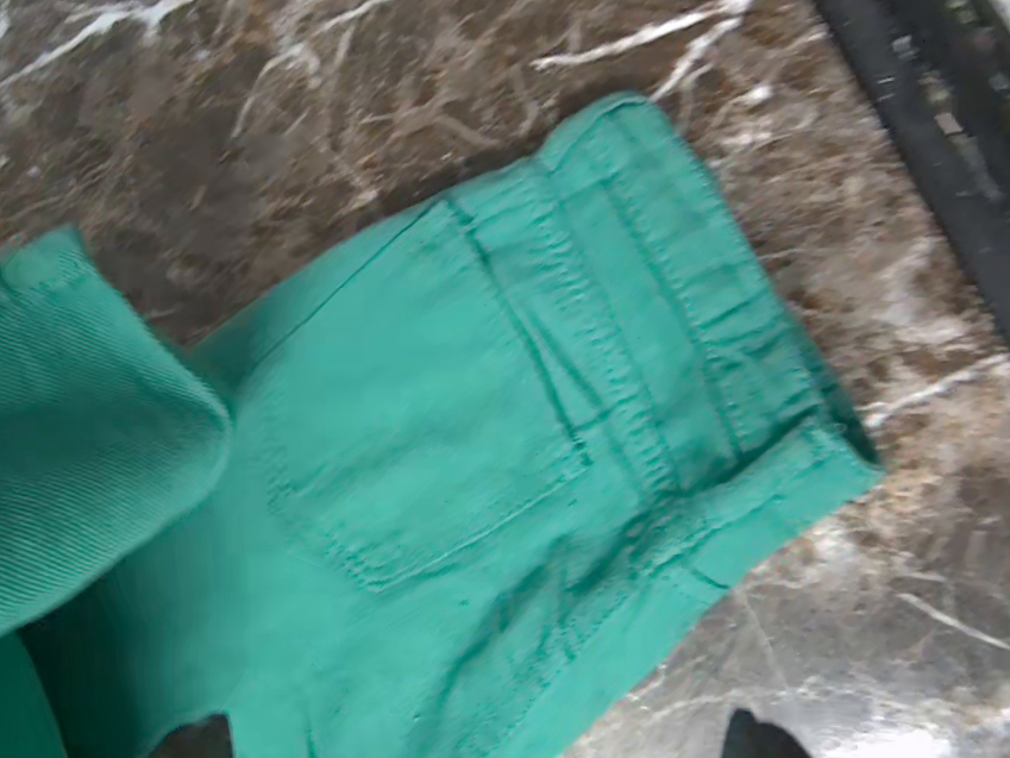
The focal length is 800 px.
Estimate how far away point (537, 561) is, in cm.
33.7
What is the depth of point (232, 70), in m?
0.41
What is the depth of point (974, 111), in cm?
33.5
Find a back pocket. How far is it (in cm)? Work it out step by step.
Pixel: (421, 430)
Opposite edges: (326, 297), (472, 544)
Size in the image = sqrt((472 - 326)^2 + (544 - 297)^2) = 287 px
True size ≈ 12.3 cm
Distance from the camera = focal length * true size / size in the image = 800 * 12.3 / 287 = 34.3 cm
